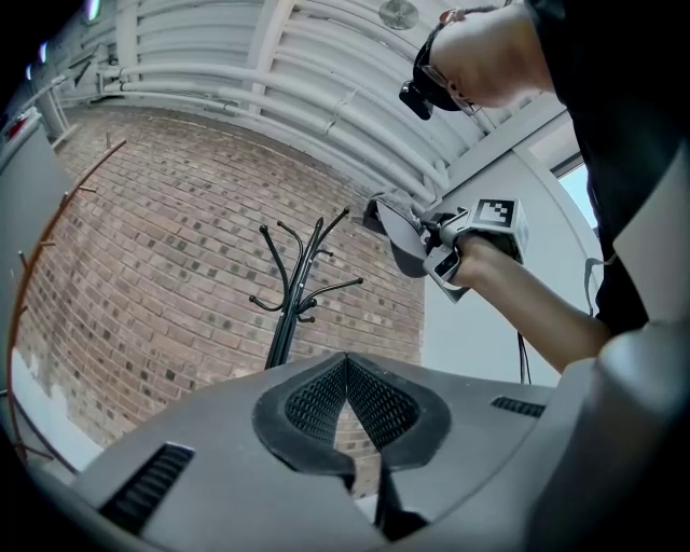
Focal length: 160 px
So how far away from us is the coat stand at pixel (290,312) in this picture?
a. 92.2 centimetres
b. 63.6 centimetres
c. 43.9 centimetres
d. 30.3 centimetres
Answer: c
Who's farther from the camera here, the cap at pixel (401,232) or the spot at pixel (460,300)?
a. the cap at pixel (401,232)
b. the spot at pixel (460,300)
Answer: b
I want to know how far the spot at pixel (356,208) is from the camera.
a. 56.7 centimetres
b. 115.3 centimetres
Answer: b
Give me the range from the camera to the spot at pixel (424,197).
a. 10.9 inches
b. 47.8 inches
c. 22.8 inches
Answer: b
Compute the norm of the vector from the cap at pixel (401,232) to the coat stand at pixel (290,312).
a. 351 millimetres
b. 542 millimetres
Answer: a
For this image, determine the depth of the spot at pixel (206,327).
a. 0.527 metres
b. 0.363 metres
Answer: a
